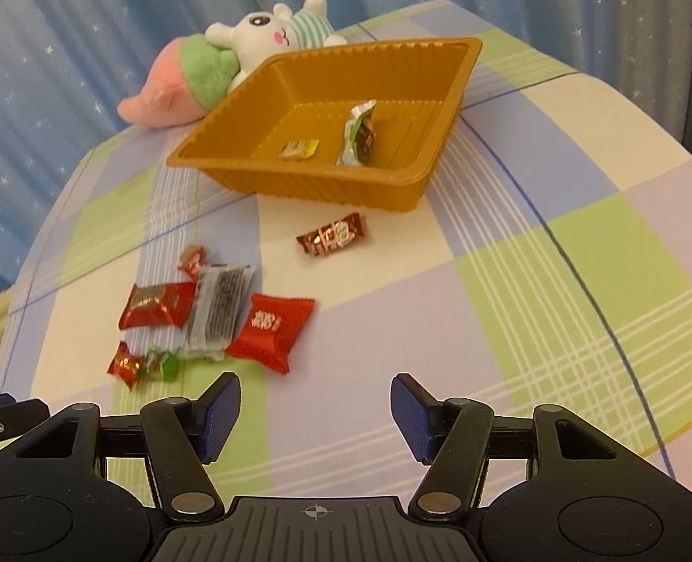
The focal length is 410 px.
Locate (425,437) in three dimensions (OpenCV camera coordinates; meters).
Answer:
(0.020, 0.039, 0.098)

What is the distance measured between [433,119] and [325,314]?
23.5 cm

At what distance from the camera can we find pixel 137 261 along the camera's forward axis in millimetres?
421

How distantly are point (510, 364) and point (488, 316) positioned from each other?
37 mm

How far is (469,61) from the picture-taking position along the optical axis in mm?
325

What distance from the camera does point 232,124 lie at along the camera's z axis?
0.44 m

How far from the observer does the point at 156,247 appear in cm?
42.4

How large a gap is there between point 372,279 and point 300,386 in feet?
0.30

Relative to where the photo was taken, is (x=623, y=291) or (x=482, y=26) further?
(x=482, y=26)

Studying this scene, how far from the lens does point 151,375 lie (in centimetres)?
30.5

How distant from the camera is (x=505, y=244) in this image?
28.3cm

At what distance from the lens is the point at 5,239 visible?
93.1cm

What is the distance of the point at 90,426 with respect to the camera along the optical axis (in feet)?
0.24

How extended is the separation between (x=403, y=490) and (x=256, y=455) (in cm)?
9.6

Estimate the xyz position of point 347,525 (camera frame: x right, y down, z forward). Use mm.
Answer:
(1, 35, 53)

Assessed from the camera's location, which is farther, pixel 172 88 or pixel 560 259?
pixel 172 88

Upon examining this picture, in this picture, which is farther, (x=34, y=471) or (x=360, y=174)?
(x=360, y=174)

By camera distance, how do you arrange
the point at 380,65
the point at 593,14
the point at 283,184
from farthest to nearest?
1. the point at 593,14
2. the point at 380,65
3. the point at 283,184

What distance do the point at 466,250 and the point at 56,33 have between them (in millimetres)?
865

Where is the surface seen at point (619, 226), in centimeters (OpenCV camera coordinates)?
(19.9, -3.9, 25.6)

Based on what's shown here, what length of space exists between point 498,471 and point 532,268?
13.6cm

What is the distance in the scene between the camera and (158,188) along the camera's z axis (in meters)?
0.50

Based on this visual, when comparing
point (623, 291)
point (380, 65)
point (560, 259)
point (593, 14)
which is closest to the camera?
point (623, 291)
